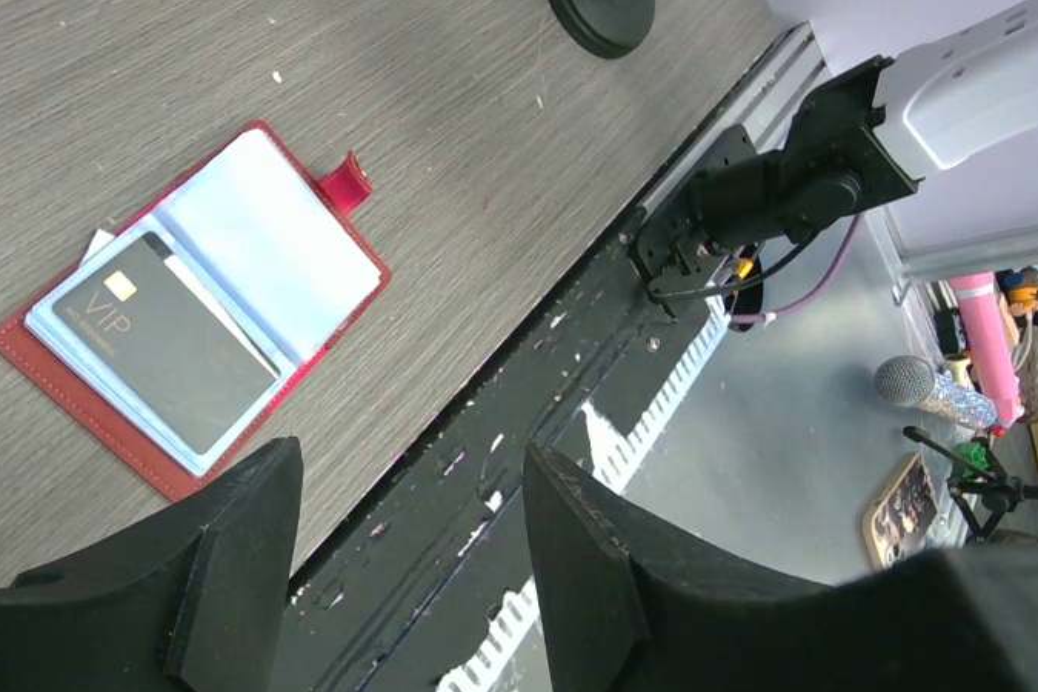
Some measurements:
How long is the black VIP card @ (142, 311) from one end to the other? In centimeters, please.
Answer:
8.5cm.
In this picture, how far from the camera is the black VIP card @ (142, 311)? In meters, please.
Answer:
0.277m.
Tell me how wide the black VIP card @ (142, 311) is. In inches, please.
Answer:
2.0in.
